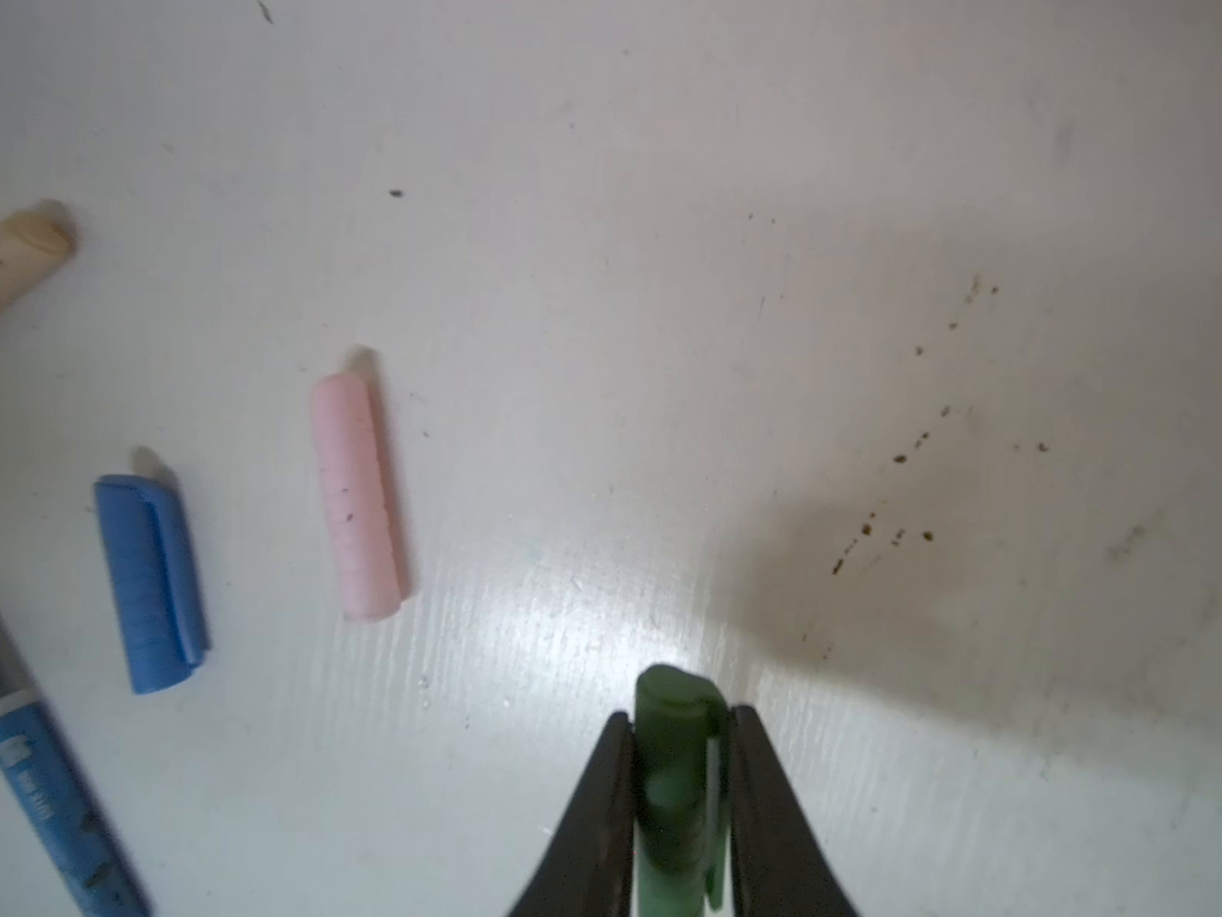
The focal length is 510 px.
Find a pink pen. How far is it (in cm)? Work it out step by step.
Pixel: (344, 431)
Endpoints: (335, 374), (374, 620)
Apparent span = √((374 − 335)² + (620 − 374)²) = 249 px
Actual span ≈ 5.7 cm
Depth = focal length × actual span ÷ apparent span = 510 × 5.7 ÷ 249 = 11.7 cm
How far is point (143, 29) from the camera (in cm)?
13.2
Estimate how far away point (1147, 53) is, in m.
0.10
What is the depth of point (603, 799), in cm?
7.1
